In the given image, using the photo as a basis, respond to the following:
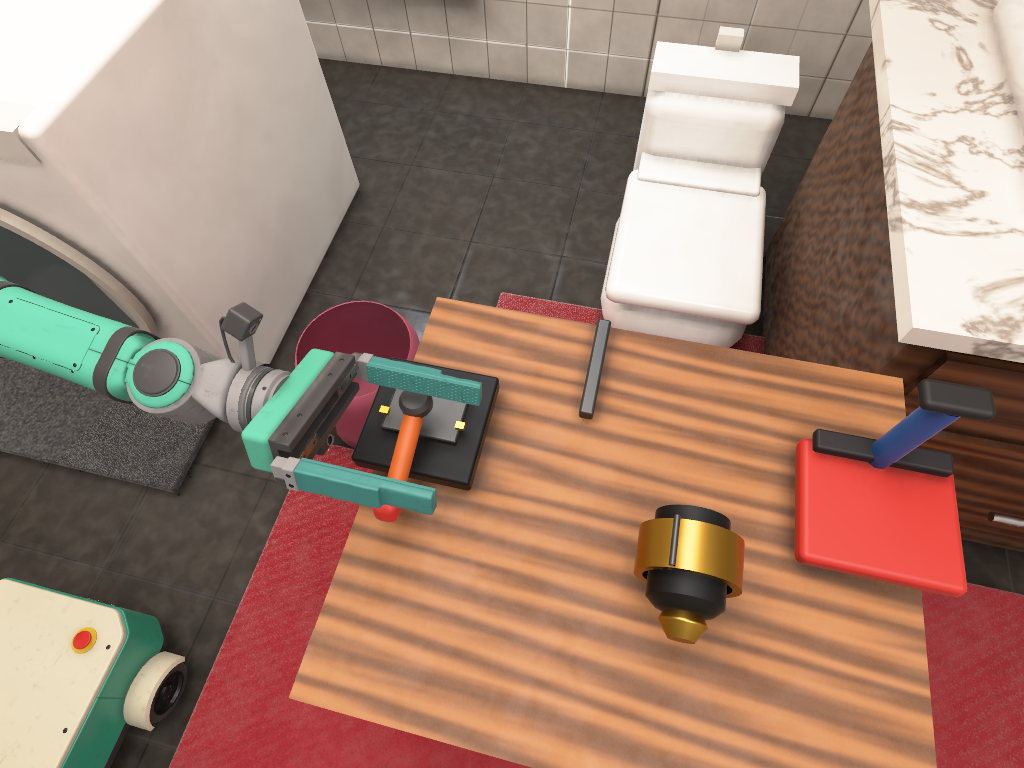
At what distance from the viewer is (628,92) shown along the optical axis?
2240 mm

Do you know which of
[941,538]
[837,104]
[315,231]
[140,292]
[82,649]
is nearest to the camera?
[941,538]

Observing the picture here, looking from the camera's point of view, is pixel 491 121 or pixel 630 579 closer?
pixel 630 579

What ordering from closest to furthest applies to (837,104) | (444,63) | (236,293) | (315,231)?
(236,293) < (315,231) < (837,104) < (444,63)

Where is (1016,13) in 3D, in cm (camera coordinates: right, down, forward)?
(84.2, -61.8, 98.8)

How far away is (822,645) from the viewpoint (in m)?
0.587

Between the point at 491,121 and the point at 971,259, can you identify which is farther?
the point at 491,121

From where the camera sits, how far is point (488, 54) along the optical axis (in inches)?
88.21

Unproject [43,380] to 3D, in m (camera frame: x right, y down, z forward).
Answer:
(-1.329, -0.010, 1.681)

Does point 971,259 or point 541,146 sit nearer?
point 971,259

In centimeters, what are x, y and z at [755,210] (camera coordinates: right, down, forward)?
(64.5, -45.9, 156.8)

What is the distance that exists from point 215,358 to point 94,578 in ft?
3.971

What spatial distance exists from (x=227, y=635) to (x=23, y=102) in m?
1.100

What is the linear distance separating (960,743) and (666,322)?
107.2cm

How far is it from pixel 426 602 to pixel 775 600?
1.183ft

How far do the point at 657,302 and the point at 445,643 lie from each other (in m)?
1.060

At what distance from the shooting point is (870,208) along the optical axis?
3.625ft

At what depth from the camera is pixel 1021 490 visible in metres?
1.117

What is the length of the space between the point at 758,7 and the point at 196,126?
5.631ft

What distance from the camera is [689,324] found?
1.527 meters

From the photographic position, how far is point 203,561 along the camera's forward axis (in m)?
1.445

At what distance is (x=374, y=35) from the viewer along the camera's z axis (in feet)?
7.490

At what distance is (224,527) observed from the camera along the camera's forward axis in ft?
4.872
